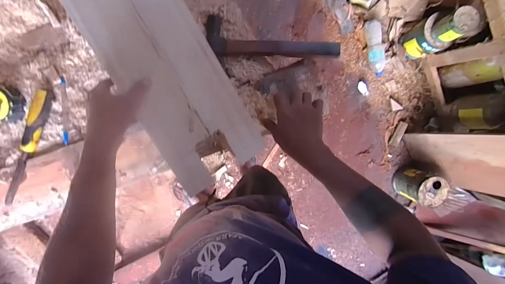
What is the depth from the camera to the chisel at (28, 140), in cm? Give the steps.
Opposite edges: (46, 89), (10, 205)
True size parallel to the image plane ≈ 24.7 cm
Size in pixels = sqrt((46 - 10)^2 + (205 - 89)^2) = 121 px
Focal length ≈ 250 px
Distance from the camera = focal length * true size / size in pixels = 250 * 24.7 / 121 = 51.0 cm
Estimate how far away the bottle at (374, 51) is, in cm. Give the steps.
Opposite edges: (371, 20), (379, 76)
True size parallel to the image plane ≈ 29.2 cm
Size in pixels = sqrt((379 - 371)^2 + (76 - 20)^2) = 57 px
Distance from the camera = focal length * true size / size in pixels = 250 * 29.2 / 57 = 128.1 cm
